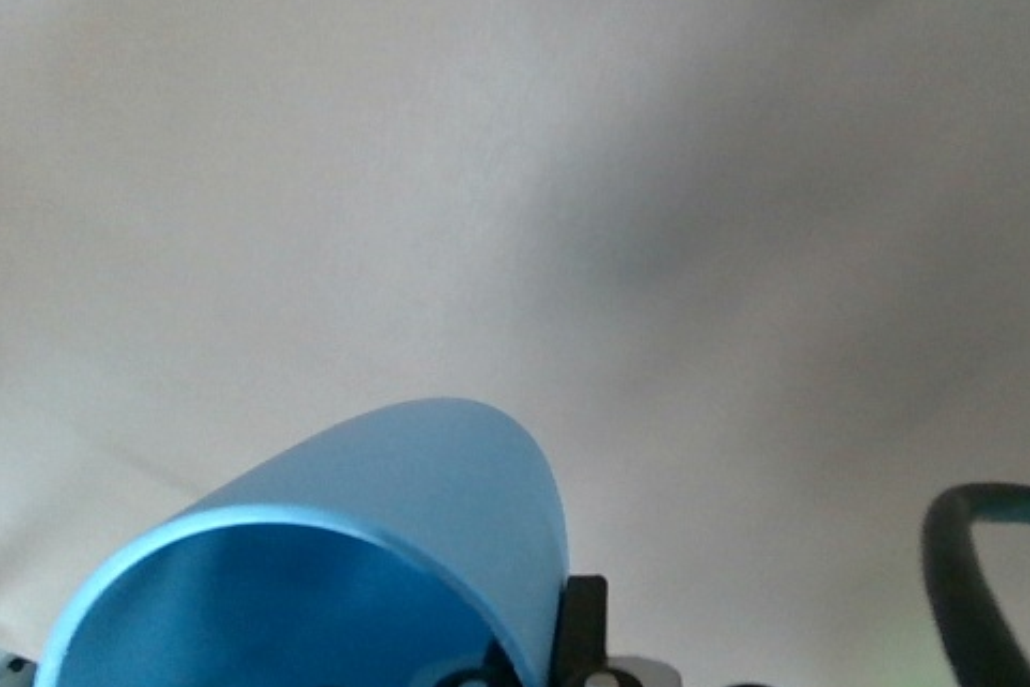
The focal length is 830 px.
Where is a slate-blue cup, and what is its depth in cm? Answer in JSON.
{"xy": [362, 566], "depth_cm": 19.2}
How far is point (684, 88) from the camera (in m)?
0.325
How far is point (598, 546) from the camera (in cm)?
55.6
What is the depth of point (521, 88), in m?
0.344
